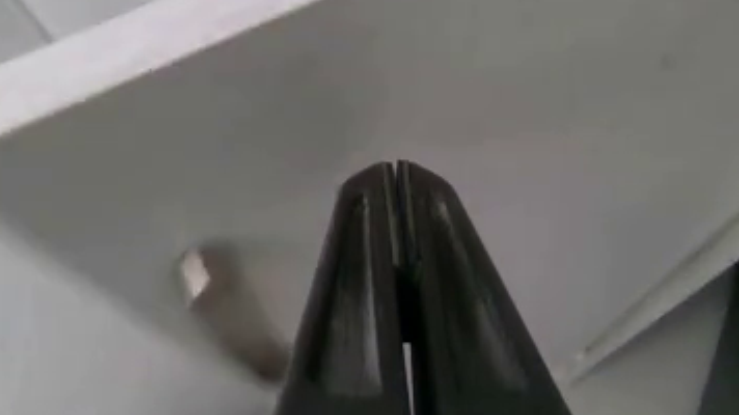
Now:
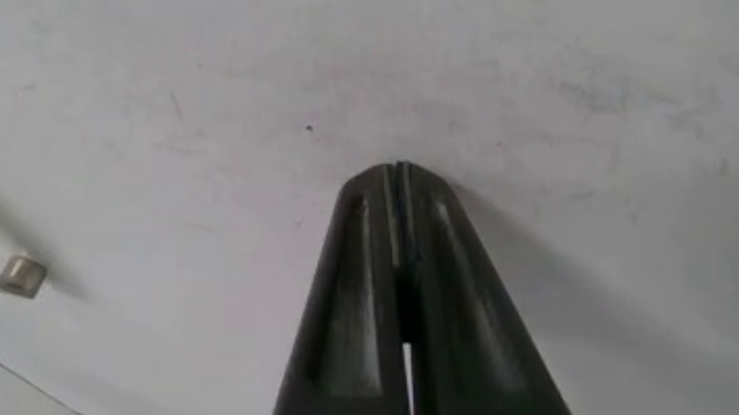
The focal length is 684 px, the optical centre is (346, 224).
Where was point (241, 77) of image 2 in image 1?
out of view
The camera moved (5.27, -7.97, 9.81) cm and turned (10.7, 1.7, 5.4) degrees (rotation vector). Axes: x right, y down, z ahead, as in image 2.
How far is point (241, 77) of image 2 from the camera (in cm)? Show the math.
Match in image 1: out of view, so can't triangulate
Estimated depth: about 13.8 cm
